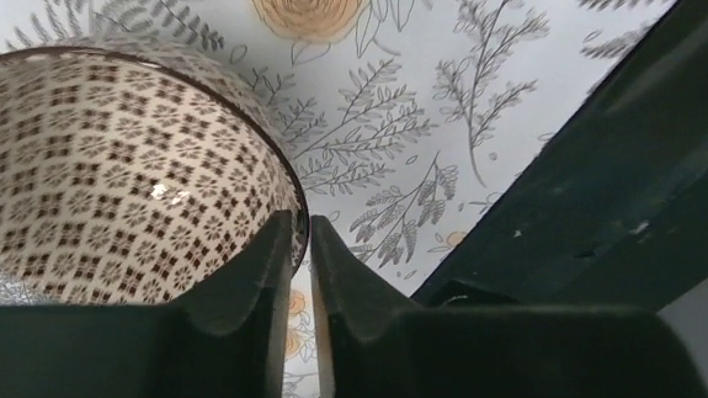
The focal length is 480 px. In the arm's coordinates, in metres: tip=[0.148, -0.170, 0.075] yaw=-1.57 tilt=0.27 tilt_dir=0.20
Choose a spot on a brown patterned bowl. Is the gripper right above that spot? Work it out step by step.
Brown patterned bowl: at (101, 171)
Spot straight below the gripper: (310, 124)
Error right in the image ≈ -0.085 m
Error up in the image ≈ -0.017 m
Image right, in the arm's axes = (cos(yaw), sin(yaw)) = (cos(-1.57), sin(-1.57)) = (0.001, -1.000)
Image up, in the arm's axes = (-sin(yaw), cos(yaw)) = (1.000, 0.001)
Move = error right × image right + error up × image up = -0.085 × (0.001, -1.000) + (-0.017) × (1.000, 0.001) = (-0.017, 0.085) m
New position = tip + move = (0.148, -0.170) + (-0.017, 0.085) = (0.131, -0.085) m
Length of the move = √((-0.017)² + 0.085²) = 0.087 m
Lined up (within 0.02 m)? 0.087 ≥ 0.02, so no
